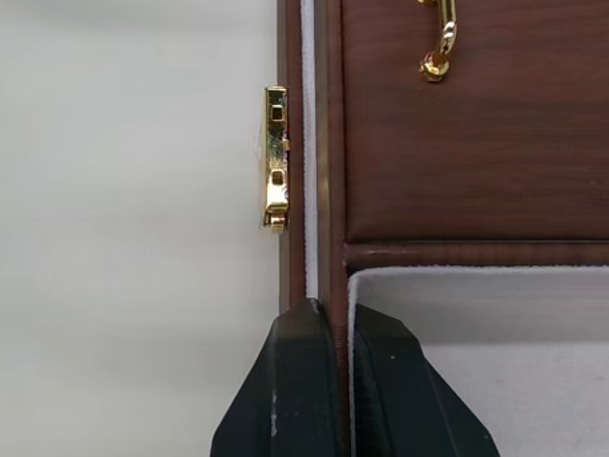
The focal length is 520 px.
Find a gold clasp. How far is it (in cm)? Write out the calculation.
Position in the image: (274, 137)
Opposite edges: (274, 87), (274, 230)
Size in the image = 230 - 87 = 143 px
Actual size ≈ 3.4 cm
Distance from the camera = focal length · actual size / size in the image = 520 · 3.4 / 143 = 12.4 cm
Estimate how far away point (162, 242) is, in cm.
16.7
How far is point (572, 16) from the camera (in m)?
0.09
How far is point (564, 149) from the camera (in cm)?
8.4
